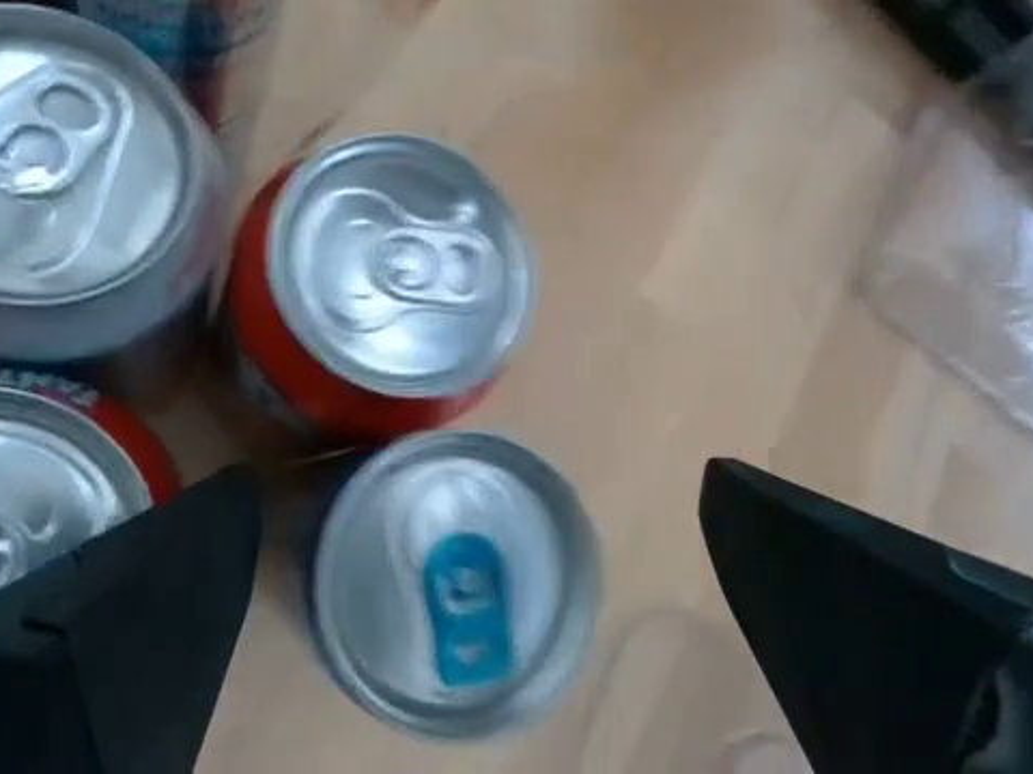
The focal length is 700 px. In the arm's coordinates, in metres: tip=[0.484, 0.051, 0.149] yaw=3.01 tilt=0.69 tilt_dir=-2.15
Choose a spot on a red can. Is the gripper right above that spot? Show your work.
Red can: at (384, 267)
Going straight down, the gripper lands at: (462, 511)
Gap right in the picture ≈ -0.011 m
Gap up in the picture ≈ 0.047 m
Picture right, in the arm's axes = (cos(yaw), sin(yaw)) = (cos(3.01), sin(3.01)) = (-0.991, 0.131)
Picture up, in the arm's axes = (-sin(yaw), cos(yaw)) = (-0.131, -0.991)
Move = gap right × picture right + gap up × picture up = -0.011 × (-0.991, 0.131) + 0.047 × (-0.131, -0.991) = (0.005, -0.048) m
New position = tip + move = (0.484, 0.051) + (0.005, -0.048) = (0.489, 0.003) m
Distance to move = √(0.005² + (-0.048)²) = 0.048 m
Lined up (within 0.02 m)? 0.048 ≥ 0.02, so no
